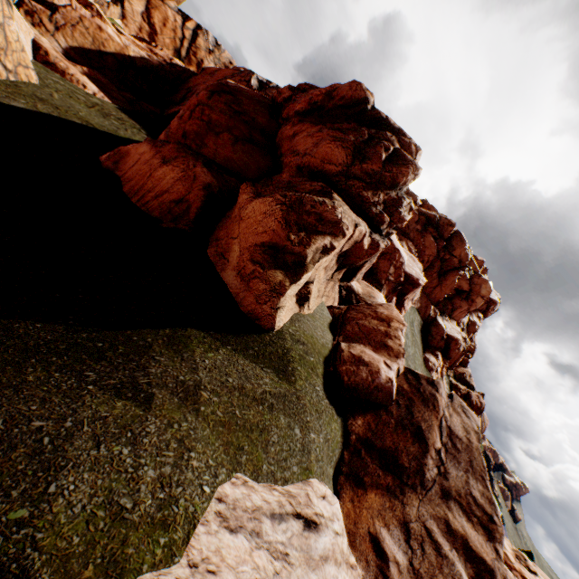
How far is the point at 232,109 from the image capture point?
1098 centimetres

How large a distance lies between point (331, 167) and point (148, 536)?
27.8 feet

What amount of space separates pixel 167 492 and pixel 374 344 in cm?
532

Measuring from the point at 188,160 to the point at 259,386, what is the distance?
857 cm

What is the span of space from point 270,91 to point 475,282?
5028 centimetres

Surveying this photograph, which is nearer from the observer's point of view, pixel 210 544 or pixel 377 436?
pixel 210 544

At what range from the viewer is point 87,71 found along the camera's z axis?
22344 millimetres

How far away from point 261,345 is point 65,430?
3014 millimetres

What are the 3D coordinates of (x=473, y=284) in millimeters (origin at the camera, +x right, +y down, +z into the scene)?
(35811, -968, 56312)

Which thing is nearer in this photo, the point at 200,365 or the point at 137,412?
the point at 137,412

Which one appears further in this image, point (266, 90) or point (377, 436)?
point (266, 90)

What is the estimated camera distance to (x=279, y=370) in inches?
195

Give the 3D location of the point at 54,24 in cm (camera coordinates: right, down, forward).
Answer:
(-1808, -2038, 2230)

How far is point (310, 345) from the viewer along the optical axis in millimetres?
5938

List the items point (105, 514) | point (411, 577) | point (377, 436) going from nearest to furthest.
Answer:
point (105, 514), point (411, 577), point (377, 436)

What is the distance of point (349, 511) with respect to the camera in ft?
13.5

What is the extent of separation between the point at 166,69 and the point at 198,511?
3766 centimetres

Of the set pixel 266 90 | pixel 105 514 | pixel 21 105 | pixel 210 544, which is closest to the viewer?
pixel 105 514

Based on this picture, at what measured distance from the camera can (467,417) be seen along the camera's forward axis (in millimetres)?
6633

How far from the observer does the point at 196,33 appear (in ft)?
162

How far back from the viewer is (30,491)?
7.82 feet

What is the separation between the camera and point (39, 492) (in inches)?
94.3

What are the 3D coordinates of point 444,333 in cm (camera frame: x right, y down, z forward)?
(2490, 704, 4647)
